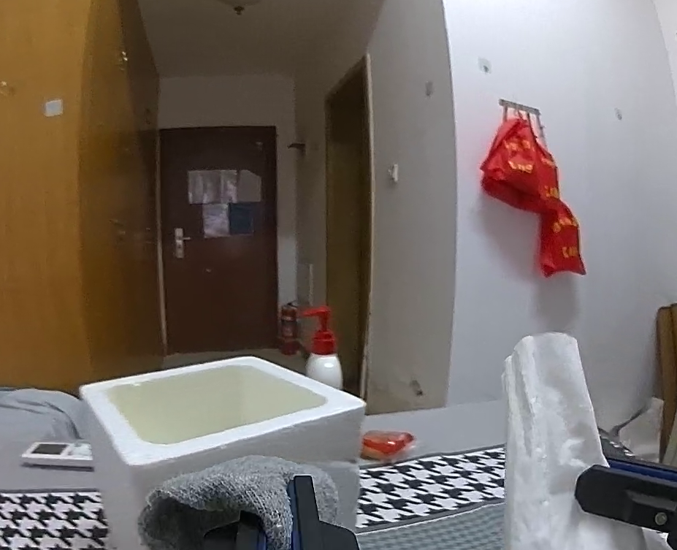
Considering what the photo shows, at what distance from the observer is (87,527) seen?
35.1cm

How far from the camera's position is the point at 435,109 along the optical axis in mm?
1640

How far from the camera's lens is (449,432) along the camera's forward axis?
2.074 feet

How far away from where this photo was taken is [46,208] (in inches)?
48.90

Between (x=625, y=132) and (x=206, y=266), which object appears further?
(x=206, y=266)

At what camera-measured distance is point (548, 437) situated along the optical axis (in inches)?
6.05

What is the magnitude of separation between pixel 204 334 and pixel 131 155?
1988 millimetres

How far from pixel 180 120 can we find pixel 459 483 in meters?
3.922

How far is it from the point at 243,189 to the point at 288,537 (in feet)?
13.080

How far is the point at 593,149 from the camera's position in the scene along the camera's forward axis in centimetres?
172.4

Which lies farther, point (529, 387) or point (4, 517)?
point (4, 517)

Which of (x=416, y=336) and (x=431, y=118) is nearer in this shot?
(x=431, y=118)

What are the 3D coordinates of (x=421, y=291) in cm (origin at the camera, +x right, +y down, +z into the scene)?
(33.8, 5.8, 181.4)

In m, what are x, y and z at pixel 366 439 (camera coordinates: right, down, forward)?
(0.039, 0.211, 0.557)

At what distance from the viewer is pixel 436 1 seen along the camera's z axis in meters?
1.522

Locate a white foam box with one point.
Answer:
(230,428)

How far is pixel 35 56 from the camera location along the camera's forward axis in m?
1.178

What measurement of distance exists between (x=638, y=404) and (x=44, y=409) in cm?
270.3
